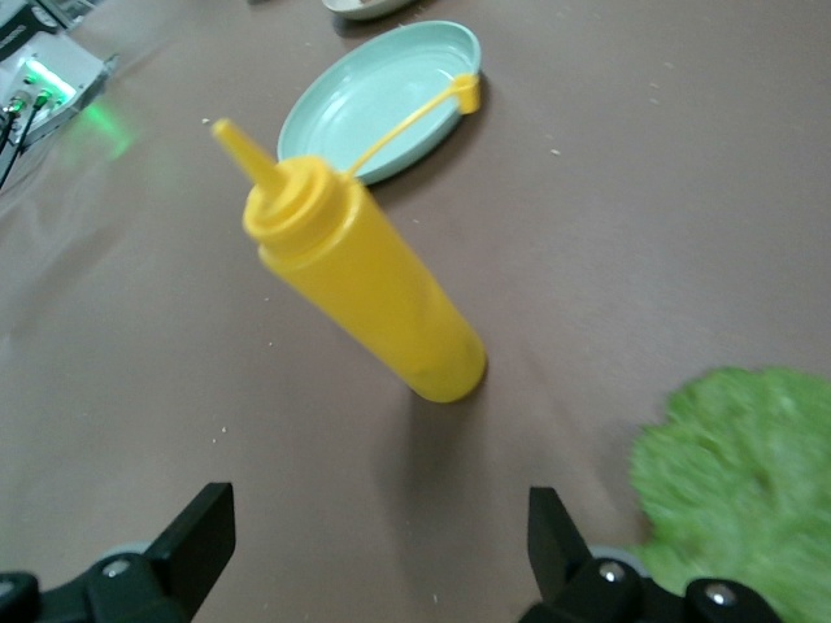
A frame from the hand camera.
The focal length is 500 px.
Query: Viewed from the camera, which direction does the lettuce move if it trades places with the nozzle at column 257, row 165: right or left?
(a) right (b) left
Result: (b) left
Query: If motion from the lettuce's position to the yellow squeeze bottle at column 318, row 226's position continued one more equal step, would it end up to the right or left of the yellow squeeze bottle at column 318, row 226?
(a) right (b) left
Result: (b) left
Query: Does the right half of the photo contain more or less of the nozzle than the left half?
(a) more (b) less
Result: (b) less
Query: If this image loads line by line from the top down, which of the lettuce or the yellow squeeze bottle at column 318, row 226 appears on screen first?
(a) the yellow squeeze bottle (b) the lettuce
Result: (a) the yellow squeeze bottle
Query: If the picture were mirrored top-to-bottom, would the yellow squeeze bottle at column 318, row 226 then sit nearer the bottom edge than the lettuce?
(a) no (b) yes
Result: (b) yes
